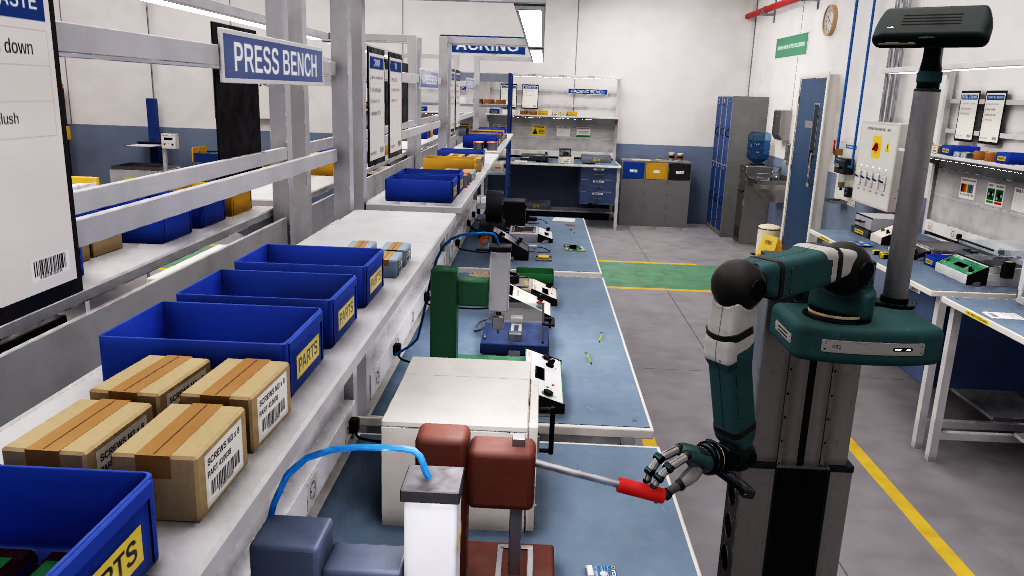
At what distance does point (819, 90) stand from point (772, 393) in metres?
6.76

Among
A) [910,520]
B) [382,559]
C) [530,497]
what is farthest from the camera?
[910,520]

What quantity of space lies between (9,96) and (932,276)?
14.682 ft

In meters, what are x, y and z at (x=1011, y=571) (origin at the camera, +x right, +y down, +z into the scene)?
(1.957, 1.111, 3.059)

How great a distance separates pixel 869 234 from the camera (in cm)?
533.8

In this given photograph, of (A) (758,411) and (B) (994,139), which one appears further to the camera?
(B) (994,139)

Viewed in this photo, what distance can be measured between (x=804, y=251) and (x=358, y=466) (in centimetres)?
113.6

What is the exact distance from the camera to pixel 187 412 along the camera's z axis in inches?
23.51

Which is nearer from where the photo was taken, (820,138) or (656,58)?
(820,138)

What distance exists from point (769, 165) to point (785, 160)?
0.62 m

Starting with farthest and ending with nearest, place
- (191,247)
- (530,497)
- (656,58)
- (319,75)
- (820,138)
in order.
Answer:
(656,58) → (820,138) → (319,75) → (191,247) → (530,497)

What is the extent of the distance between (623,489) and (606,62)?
10.05 metres

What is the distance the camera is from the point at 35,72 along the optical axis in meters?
0.74

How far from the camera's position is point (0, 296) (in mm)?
704

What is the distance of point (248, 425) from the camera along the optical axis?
635 millimetres

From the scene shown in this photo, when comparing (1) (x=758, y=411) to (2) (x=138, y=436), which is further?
(1) (x=758, y=411)

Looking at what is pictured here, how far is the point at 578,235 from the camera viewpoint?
511.0cm

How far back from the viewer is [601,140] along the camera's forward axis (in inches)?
433.11

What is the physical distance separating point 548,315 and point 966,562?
1.94 m

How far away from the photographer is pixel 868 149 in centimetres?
640.4

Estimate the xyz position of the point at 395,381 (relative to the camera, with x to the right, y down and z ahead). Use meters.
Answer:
(-0.367, 0.294, 2.460)

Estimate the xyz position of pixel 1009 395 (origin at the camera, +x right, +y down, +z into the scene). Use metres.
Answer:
(2.823, 0.610, 4.432)

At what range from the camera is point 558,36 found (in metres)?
10.71
